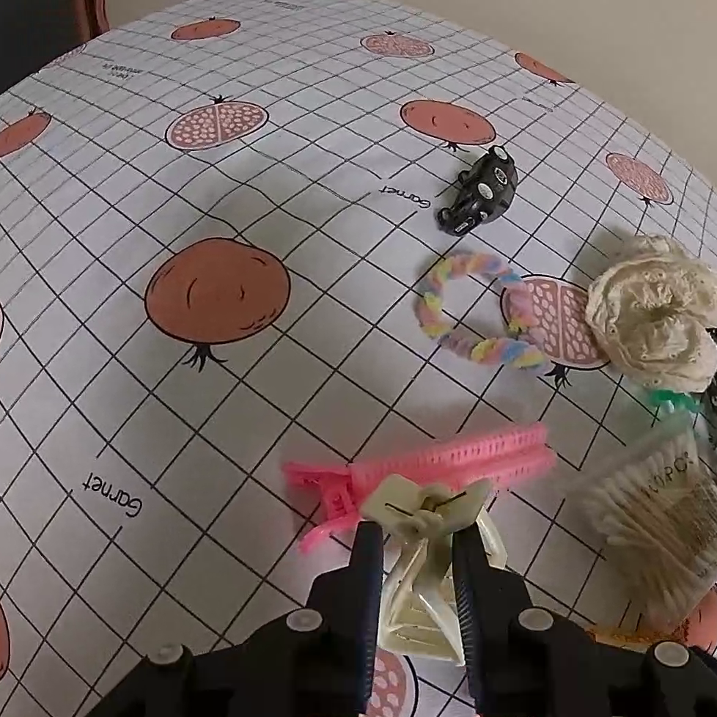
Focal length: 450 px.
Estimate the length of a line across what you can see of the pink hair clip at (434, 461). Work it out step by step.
Real size ≈ 9.6 cm
Endpoints: (319, 500), (543, 426)
Size in the image = √((543 - 319)² + (500 - 426)²) = 236 px
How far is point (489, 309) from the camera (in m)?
0.22
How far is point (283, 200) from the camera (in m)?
0.22
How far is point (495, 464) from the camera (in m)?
0.17
